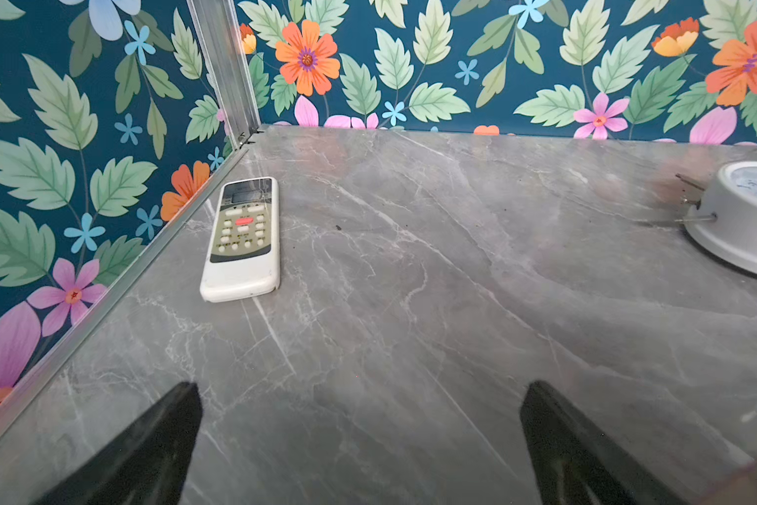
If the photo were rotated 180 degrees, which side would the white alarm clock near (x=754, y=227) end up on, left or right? left
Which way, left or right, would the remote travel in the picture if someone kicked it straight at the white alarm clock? right
